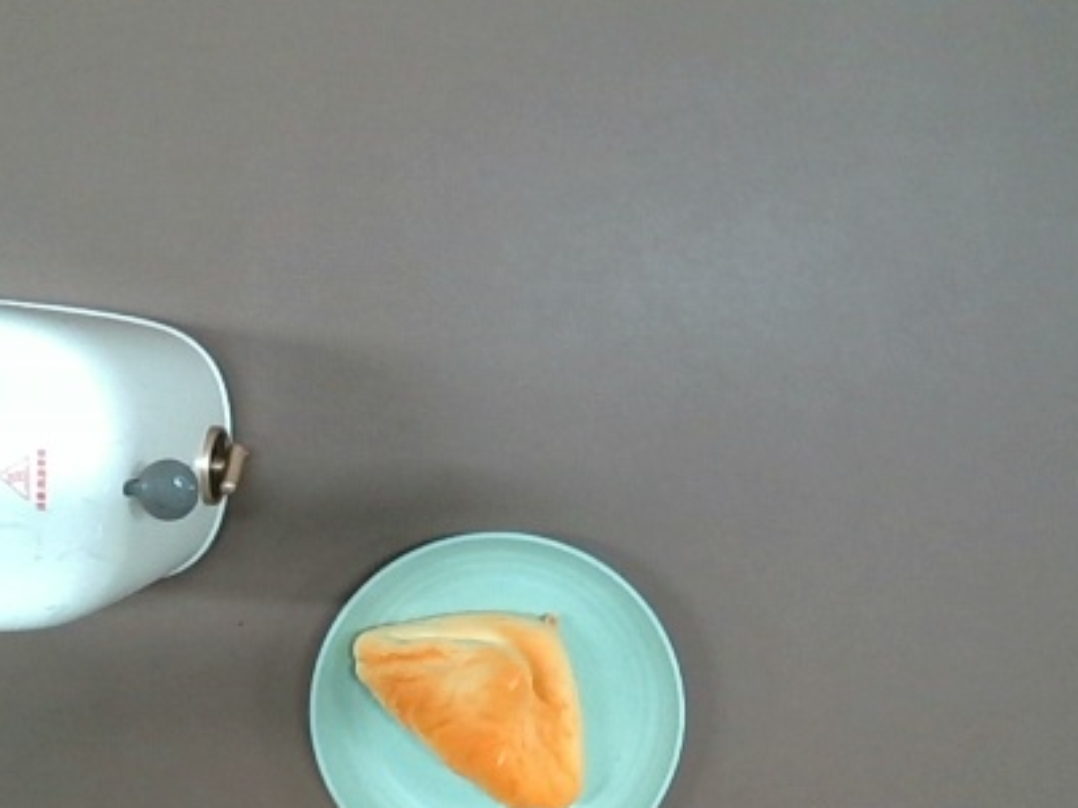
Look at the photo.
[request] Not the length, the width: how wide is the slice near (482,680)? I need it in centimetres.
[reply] About 9.9 centimetres, judging by the image.
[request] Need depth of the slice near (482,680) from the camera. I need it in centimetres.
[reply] Close to 52.1 centimetres.
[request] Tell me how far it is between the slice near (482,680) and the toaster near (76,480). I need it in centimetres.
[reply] The distance is about 22.0 centimetres.
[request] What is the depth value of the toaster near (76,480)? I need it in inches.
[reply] The camera is 15.4 inches from the toaster near (76,480).
